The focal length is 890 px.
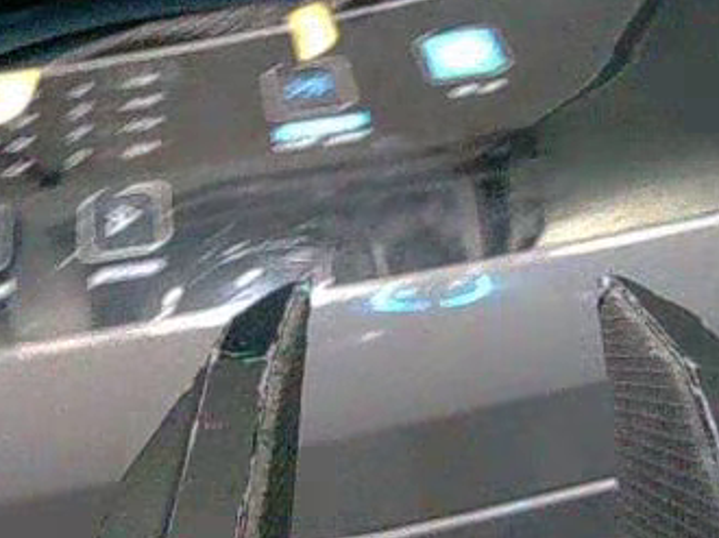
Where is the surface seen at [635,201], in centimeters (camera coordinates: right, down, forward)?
(5.7, -1.4, 18.4)

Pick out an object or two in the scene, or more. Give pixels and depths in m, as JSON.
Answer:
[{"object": "panel", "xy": [75, 227], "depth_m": 0.186}]

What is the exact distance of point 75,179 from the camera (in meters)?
0.20

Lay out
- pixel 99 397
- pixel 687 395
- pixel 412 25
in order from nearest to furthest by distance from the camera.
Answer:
1. pixel 687 395
2. pixel 99 397
3. pixel 412 25

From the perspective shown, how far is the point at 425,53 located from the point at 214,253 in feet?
0.26

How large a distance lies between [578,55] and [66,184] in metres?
0.13

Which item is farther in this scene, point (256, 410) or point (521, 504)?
point (521, 504)

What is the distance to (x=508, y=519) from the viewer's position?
0.635 ft

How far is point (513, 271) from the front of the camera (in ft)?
0.57

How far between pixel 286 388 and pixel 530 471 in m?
0.11

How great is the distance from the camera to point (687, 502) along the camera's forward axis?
0.265ft

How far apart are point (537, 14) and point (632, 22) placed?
2.4 centimetres

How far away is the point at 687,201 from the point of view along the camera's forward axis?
0.601 ft

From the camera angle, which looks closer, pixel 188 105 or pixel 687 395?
pixel 687 395

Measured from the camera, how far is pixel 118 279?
177mm

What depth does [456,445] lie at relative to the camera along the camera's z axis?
7.05 inches

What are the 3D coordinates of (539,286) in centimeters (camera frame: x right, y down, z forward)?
(3.5, 0.3, 17.4)

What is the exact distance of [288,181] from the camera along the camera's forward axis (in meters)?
0.19
